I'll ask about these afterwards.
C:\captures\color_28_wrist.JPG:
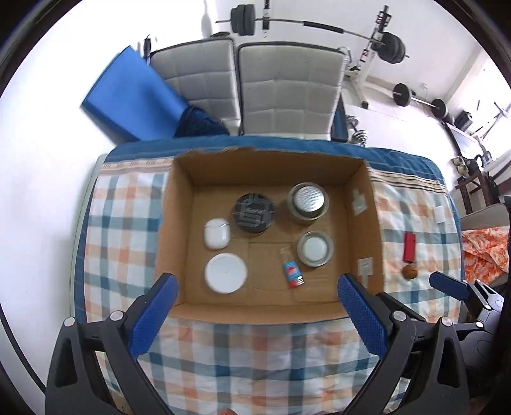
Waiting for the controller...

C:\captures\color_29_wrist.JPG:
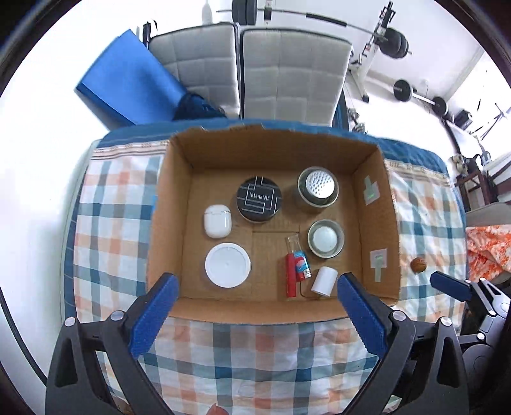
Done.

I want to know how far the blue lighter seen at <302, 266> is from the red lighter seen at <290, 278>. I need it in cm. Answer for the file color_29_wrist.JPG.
2.7cm
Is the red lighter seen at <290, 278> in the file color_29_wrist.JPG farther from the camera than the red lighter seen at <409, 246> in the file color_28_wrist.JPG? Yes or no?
no
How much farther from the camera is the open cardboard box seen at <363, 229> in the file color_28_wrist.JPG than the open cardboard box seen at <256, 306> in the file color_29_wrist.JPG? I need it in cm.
4.7cm
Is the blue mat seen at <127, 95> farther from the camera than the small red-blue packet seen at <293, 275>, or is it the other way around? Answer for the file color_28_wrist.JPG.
the blue mat
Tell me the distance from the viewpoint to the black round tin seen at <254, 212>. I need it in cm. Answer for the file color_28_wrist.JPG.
34.7cm
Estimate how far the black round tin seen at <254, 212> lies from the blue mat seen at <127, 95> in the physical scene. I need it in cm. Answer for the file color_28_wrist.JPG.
60.3cm
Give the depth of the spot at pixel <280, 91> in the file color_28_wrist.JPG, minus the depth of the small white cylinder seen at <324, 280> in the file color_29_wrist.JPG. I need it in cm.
35.0cm
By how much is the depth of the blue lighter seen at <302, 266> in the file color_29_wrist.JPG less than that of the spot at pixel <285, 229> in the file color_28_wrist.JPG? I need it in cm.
6.6cm
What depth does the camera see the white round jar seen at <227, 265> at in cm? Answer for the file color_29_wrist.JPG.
27.3cm
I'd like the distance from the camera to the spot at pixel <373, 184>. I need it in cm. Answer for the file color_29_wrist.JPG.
28.9cm
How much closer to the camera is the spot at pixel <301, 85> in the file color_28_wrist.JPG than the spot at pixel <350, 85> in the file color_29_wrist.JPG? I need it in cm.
87.2cm
